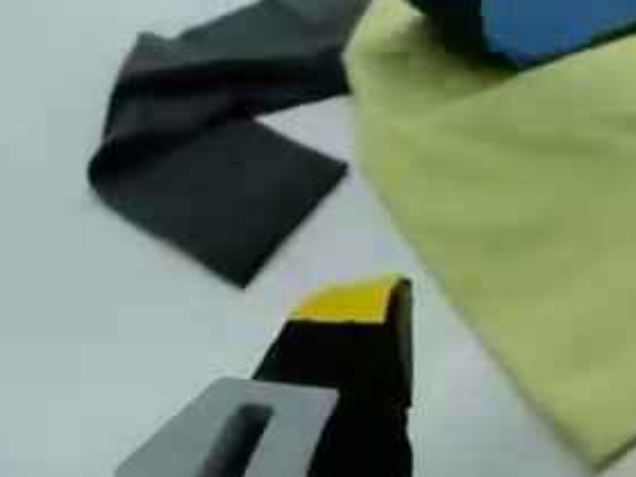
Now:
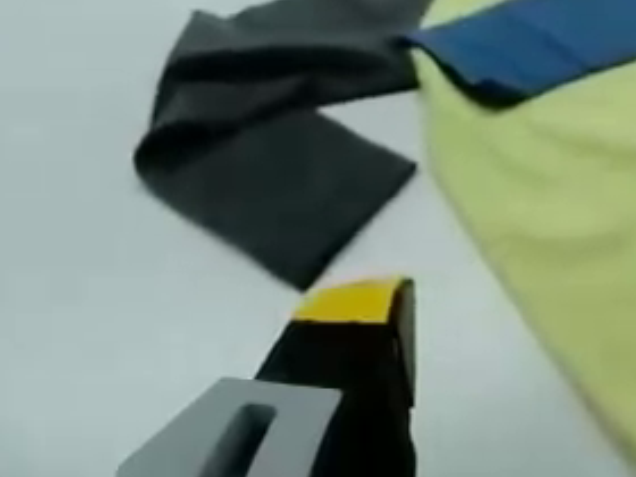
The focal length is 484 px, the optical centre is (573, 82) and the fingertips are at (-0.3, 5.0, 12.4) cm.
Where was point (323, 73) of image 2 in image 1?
[261, 84]
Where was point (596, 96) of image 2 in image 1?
[526, 93]
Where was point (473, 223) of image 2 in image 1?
[404, 220]
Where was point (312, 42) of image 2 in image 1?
[252, 55]
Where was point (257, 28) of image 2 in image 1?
[200, 45]
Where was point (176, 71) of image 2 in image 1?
[125, 89]
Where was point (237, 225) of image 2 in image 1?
[186, 233]
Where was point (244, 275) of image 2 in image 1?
[191, 280]
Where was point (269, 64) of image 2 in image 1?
[211, 78]
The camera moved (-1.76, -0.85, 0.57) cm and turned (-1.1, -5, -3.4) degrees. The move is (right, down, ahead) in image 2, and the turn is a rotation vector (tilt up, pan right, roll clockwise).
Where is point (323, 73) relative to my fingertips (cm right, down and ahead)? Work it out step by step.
In image 1: (261, 84)
Lens distortion: too large to triangulate
Depth ≈ 24.7 cm
Right of the camera ≈ -14.1 cm
Down from the camera ≈ -0.5 cm
Offset = (right, down, depth) - fingertips = (-14.1, -0.5, 24.7) - (-0.3, 5.0, 12.4) = (-13.8, -5.5, 12.3) cm
Would the fingertips close on that exact spot? no
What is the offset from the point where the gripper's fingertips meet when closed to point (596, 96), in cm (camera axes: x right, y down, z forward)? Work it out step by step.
In image 1: (526, 93)
Lens distortion: small
Corrected for the turn = (526, 93) rotated by (1.1, 5, 3.4) degrees = (568, 82)
Disparity in x = 568 - 596 = -28 px
Pixels from centre = 568 - 573 = -5 px
Depth = (focal length * move right - pixels from centre * move ahead) / disparity = (484 * (-1.76) - (-5) * 0.57) / (-28) = (-851.84 - (-2.85)) / (-28) = -848.99 / (-28) = 30.3 cm
Right of the camera = (x - centre x) * depth / focal length = (596 - 573) * 30.3 / 484 = 1.4 cm
Down from the camera = (y - centre y) * depth / focal length = (96 - 82) * 30.3 / 484 = 0.9 cm
Offset = (right, down, depth) - fingertips = (1.4, 0.9, 30.3) - (-0.3, 5.0, 12.4) = (1.7, -4.1, 17.9) cm
Would the fingertips close on that exact spot? no
